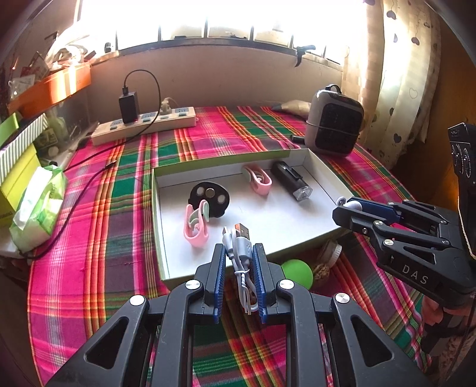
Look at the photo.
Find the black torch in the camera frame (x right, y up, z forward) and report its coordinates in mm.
(74, 30, 240)
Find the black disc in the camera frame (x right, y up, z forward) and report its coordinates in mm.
(-31, 5, 207)
